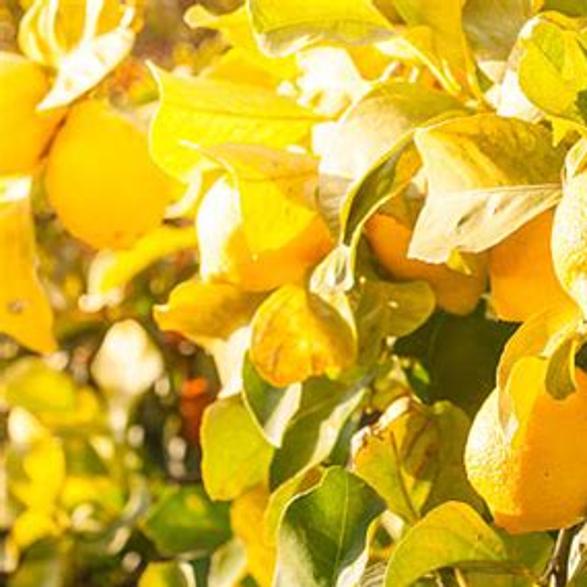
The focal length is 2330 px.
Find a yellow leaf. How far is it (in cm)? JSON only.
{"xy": [219, 120], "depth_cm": 109.8}
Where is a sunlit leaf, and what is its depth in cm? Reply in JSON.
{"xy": [482, 182], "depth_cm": 93.3}
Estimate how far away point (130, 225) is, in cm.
116.8
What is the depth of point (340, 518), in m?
0.970
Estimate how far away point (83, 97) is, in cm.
119.0
